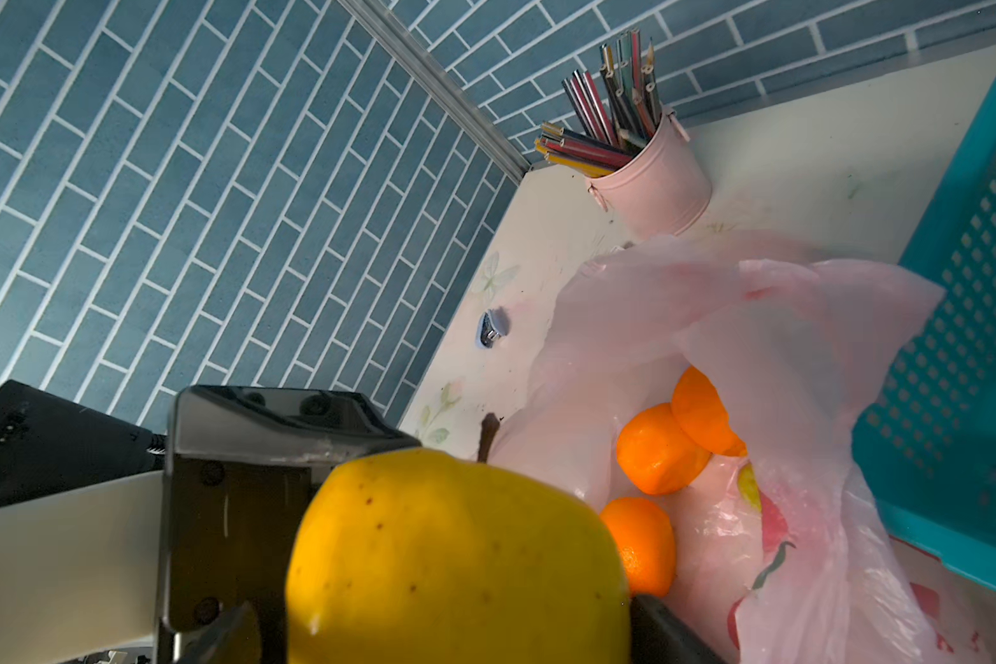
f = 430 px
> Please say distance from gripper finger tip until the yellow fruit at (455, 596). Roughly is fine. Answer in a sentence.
Measured from the fingertips, the yellow fruit at (455, 596) is 1 inch away.
